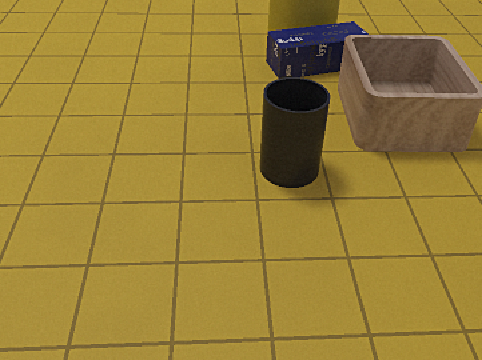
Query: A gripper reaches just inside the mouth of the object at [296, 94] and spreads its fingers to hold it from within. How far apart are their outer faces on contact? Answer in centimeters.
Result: approximately 3.2 centimetres
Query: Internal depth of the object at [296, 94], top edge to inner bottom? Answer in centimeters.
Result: approximately 4.9 centimetres
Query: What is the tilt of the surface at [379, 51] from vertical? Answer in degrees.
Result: approximately 0°
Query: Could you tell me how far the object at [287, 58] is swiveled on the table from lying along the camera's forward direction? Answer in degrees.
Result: approximately 71°
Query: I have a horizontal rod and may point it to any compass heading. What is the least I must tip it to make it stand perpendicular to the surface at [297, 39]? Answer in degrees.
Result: approximately 89°
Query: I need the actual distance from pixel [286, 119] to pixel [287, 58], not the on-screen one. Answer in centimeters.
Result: approximately 12.2 centimetres
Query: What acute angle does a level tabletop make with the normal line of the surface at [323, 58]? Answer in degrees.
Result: approximately 0°
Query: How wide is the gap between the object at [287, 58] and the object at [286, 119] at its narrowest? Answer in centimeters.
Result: approximately 8.2 centimetres
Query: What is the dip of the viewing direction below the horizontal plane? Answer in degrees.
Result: approximately 42°
